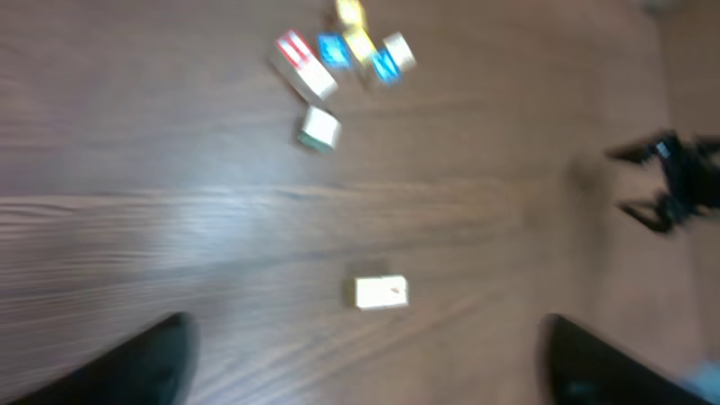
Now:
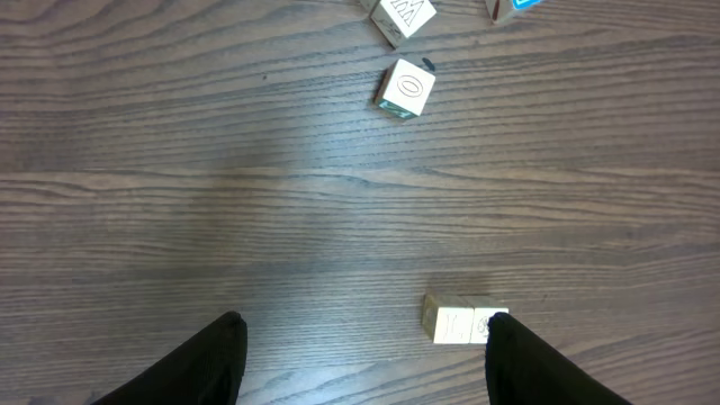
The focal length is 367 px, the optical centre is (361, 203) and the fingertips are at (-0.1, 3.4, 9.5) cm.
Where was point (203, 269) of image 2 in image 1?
[168, 271]
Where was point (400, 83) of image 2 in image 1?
[315, 124]
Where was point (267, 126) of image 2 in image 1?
[218, 156]
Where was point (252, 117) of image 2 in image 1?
[206, 149]
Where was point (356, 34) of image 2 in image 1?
[279, 93]
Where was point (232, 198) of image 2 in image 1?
[191, 211]
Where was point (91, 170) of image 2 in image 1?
[69, 192]
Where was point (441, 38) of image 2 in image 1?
[337, 97]
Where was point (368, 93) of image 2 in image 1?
[291, 133]
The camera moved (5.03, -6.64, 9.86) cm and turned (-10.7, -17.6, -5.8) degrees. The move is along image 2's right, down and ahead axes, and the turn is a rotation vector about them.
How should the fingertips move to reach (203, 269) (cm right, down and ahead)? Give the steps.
Same point in image 1: (168, 271)
Lens distortion: small
Corrected for the turn = (168, 271) rotated by (10.7, 17.6, 5.8) degrees = (295, 186)
Shift in x = 295 - 203 = 92 px
Pixels from centre = 295 - 361 = -66 px
Depth = (focal length · move right - pixels from centre · move ahead) / shift = (367 · 5.03 - (-66) · 9.86) / 92 = (1846.01 - (-650.76)) / 92 = 2496.77 / 92 = 27.1 cm
Right of the camera = (x - centre x) · depth / focal length = (203 - 361) · 27.1 / 367 = -11.7 cm
Down from the camera = (y - centre y) · depth / focal length = (269 - 203) · 27.1 / 367 = 4.9 cm
Offset = (right, down, depth) - fingertips = (-11.7, 4.9, 27.1) - (-0.1, 3.4, 9.5) = (-11.6, 1.5, 17.6) cm
Between the fingers? no
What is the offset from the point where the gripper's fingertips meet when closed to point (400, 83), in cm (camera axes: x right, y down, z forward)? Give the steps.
Same point in image 1: (315, 124)
Lens distortion: small
Corrected for the turn = (315, 124) rotated by (10.7, 17.6, 5.8) degrees = (442, 48)
Shift in x = 442 - 400 = 42 px
Pixels from centre = 442 - 361 = 81 px
Depth = (focal length · move right - pixels from centre · move ahead) / shift = (367 · 5.03 - 81 · 9.86) / 42 = (1846.01 - 798.66) / 42 = 1047.35 / 42 = 24.9 cm
Right of the camera = (x - centre x) · depth / focal length = (400 - 361) · 24.9 / 367 = 2.6 cm
Down from the camera = (y - centre y) · depth / focal length = (83 - 203) · 24.9 / 367 = -8.1 cm
Offset = (right, down, depth) - fingertips = (2.6, -8.1, 24.9) - (-0.1, 3.4, 9.5) = (2.7, -11.5, 15.4) cm
Between the fingers? no
